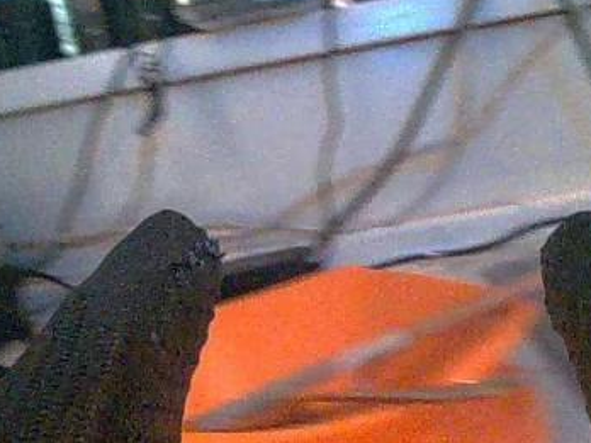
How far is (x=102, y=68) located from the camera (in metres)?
0.612

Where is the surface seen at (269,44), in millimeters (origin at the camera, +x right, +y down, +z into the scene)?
(-22, -153, 595)

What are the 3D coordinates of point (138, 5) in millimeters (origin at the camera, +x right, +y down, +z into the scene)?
(-147, -202, 645)

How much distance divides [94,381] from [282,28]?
0.552 metres

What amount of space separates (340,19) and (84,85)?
0.774 ft

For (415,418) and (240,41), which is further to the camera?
(240,41)

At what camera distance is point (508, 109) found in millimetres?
603

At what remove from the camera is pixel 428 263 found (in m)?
0.607

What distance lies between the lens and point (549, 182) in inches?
24.23

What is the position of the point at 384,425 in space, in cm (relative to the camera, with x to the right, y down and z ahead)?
(3.1, 7.0, 23.5)

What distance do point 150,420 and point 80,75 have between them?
58.6 centimetres

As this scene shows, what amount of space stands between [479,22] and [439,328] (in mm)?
371

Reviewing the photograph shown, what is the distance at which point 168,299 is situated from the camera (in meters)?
0.084

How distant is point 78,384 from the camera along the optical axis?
0.067 m

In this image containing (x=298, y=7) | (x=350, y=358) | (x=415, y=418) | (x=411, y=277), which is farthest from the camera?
(x=298, y=7)

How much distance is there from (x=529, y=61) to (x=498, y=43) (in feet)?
0.104

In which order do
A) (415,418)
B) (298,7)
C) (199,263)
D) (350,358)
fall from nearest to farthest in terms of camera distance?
1. (199,263)
2. (415,418)
3. (350,358)
4. (298,7)

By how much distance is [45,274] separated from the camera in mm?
651

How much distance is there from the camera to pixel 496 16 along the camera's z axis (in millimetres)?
577

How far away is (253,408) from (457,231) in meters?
0.360

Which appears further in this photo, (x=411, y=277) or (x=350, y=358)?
(x=411, y=277)

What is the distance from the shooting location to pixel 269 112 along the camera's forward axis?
0.624m

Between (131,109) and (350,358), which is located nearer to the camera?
(350,358)
